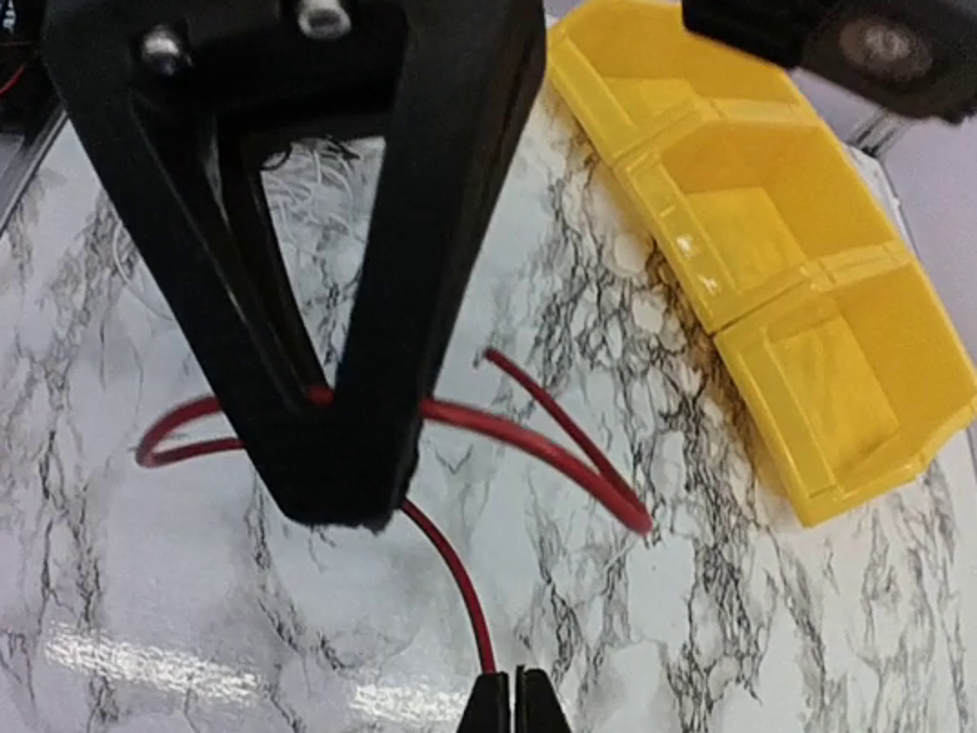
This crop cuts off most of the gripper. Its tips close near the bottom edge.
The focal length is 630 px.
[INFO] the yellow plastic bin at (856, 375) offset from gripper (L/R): Right: 25 centimetres
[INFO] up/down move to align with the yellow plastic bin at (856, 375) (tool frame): Down: 9 centimetres
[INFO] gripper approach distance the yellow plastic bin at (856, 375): 31 centimetres
